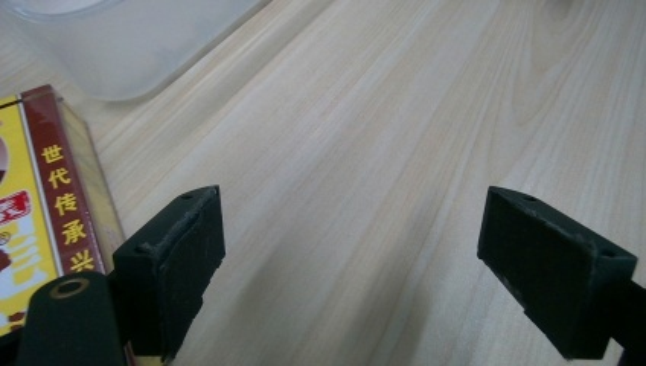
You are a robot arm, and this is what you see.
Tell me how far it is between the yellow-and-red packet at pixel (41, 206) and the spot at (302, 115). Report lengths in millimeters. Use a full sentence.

Taking depth into account, the yellow-and-red packet at pixel (41, 206) and the spot at (302, 115) are 104 millimetres apart.

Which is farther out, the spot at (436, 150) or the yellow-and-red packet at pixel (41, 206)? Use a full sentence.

In this photo, of the spot at (436, 150) and the yellow-and-red packet at pixel (41, 206), the more distant one is the spot at (436, 150).

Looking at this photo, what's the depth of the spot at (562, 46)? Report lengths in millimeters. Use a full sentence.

In camera coordinates, the spot at (562, 46) has a depth of 190 millimetres.

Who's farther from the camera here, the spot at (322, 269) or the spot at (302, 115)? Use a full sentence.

Depth comparison of the spot at (322, 269) and the spot at (302, 115): the farther is the spot at (302, 115).

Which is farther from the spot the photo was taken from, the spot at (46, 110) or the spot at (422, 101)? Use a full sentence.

Of the spot at (46, 110) and the spot at (422, 101), the more remote from the camera is the spot at (422, 101).

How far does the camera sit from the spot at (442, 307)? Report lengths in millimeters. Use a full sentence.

Measured from the camera, the spot at (442, 307) is 121 millimetres away.

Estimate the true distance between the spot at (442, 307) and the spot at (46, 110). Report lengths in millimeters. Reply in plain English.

Straight-line distance, the spot at (442, 307) to the spot at (46, 110): 164 millimetres.

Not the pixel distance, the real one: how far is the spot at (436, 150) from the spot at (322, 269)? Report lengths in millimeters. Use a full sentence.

The vector from the spot at (436, 150) to the spot at (322, 269) has a length of 76 millimetres.

